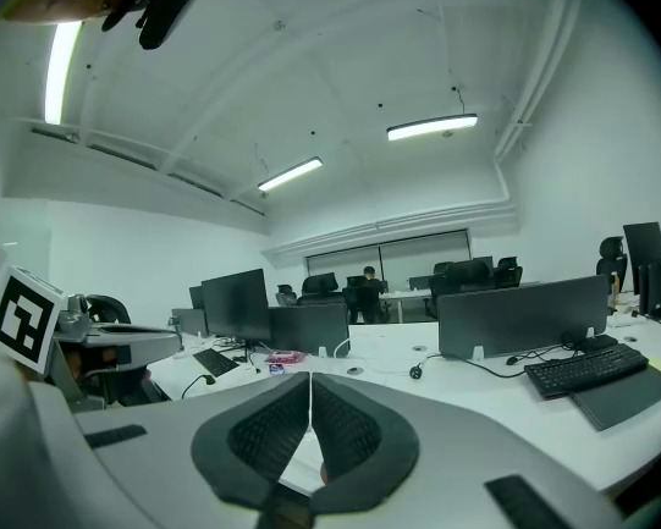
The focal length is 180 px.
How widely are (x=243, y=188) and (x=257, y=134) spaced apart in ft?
4.136

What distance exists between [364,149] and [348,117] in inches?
30.14

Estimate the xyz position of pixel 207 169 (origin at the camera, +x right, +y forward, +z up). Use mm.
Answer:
(-2290, 2893, 1874)

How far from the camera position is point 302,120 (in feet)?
7.719

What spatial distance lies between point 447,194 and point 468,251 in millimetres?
1171

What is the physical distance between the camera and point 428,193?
10.145 feet

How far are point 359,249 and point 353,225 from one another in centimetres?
80.9

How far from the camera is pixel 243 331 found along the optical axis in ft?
2.880

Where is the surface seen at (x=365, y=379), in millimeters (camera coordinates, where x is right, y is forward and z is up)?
(131, 575, -398)

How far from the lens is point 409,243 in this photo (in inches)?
146.18

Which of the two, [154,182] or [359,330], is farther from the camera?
[154,182]

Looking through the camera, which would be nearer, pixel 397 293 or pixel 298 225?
pixel 397 293

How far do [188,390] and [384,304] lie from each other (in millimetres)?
2793

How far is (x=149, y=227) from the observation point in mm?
2080

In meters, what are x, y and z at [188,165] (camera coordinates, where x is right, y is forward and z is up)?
(-2.532, 2.637, 1.888)

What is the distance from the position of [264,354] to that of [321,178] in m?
3.846

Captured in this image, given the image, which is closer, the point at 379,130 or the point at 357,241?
the point at 379,130

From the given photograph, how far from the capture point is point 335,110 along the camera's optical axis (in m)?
2.257

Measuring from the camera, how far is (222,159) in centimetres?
276.4

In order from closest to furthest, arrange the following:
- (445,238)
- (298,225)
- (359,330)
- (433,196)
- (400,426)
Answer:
(400,426) < (359,330) < (433,196) < (445,238) < (298,225)

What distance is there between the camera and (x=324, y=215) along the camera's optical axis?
12.887 feet

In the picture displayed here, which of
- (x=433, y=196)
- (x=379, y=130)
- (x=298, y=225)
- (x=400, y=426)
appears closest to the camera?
(x=400, y=426)

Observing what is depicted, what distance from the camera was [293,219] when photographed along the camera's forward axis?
13.948 feet
